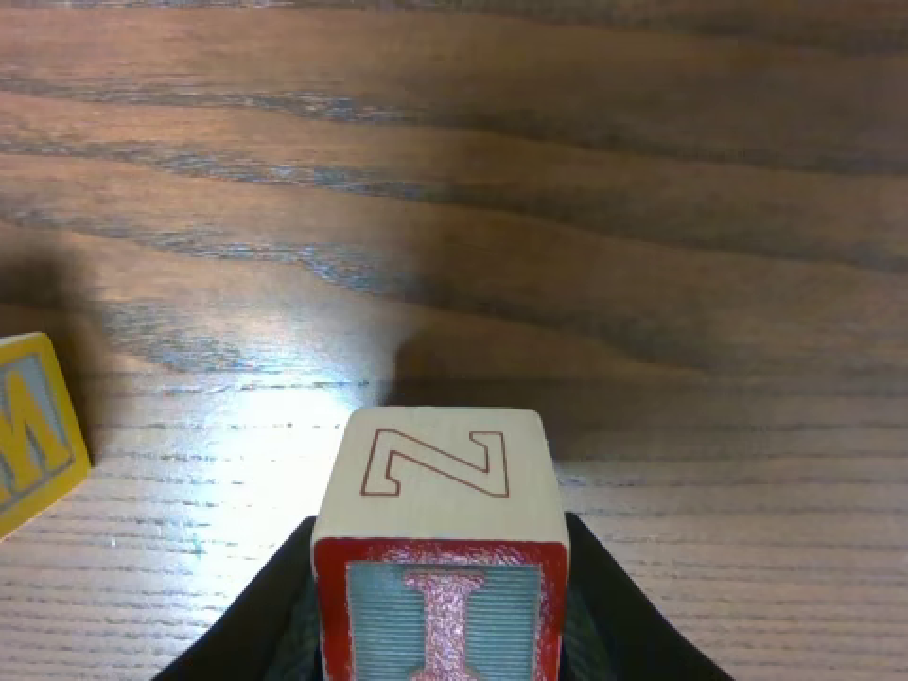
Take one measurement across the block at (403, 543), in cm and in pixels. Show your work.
Physical size ≈ 2.9 cm
Edges: (311, 543), (568, 543)
Size in pixels = 568 − 311 = 257 px
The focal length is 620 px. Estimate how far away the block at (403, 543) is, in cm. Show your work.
Depth = focal length × physical size / size in pixels = 620 × 2.9 / 257 = 7.0 cm
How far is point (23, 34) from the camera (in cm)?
10.2
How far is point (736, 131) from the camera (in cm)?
9.6
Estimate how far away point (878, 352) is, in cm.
10.2
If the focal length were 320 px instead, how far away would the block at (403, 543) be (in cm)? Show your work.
Depth = focal length × physical size / size in pixels = 320 × 2.9 / 257 = 3.6 cm
